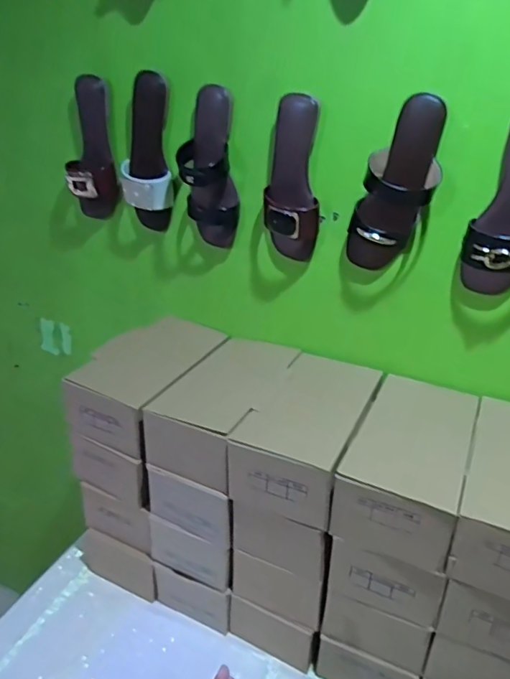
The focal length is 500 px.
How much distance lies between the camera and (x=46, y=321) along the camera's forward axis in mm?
1150

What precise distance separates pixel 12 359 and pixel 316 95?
1028 millimetres

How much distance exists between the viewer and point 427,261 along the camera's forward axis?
0.738m

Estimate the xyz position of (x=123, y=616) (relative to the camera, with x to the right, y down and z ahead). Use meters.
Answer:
(-0.219, 0.460, 0.835)

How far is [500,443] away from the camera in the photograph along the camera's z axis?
661 millimetres

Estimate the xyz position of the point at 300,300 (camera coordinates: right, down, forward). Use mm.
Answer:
(78, -67, 855)

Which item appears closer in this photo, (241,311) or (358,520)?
(358,520)

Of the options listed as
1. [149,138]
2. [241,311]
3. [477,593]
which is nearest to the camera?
[477,593]

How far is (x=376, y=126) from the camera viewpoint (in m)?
0.696

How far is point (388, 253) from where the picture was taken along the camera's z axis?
747mm

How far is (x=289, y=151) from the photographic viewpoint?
74.1 centimetres

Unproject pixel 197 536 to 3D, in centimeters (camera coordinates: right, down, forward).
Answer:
(-8.6, 29.7, 75.7)

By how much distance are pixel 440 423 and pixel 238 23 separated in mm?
636

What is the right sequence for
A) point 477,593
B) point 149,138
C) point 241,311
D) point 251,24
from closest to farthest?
point 477,593, point 251,24, point 149,138, point 241,311

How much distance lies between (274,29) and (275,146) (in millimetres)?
151

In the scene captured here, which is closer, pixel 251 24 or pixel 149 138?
pixel 251 24

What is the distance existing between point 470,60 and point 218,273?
0.495 metres

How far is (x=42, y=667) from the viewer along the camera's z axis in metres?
0.772

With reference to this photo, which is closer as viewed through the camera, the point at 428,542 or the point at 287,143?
the point at 428,542

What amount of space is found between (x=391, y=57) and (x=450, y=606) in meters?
0.697

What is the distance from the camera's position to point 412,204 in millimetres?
685

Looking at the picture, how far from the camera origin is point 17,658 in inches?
30.70

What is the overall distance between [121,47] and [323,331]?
0.557 m
